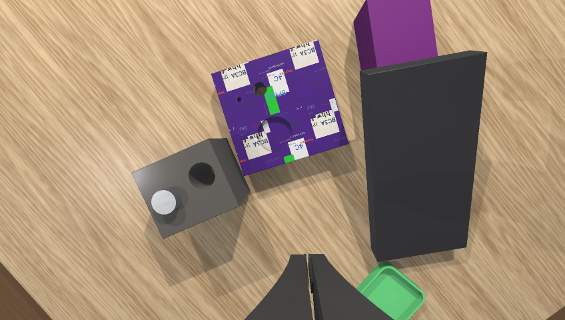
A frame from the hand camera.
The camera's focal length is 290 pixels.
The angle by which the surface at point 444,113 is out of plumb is 70 degrees.
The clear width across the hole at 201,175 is 23 millimeters.
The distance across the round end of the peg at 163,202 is 21 millimeters.
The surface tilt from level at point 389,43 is 0 degrees.
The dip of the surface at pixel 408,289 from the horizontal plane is 0 degrees.
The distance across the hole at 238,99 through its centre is 5 millimeters.
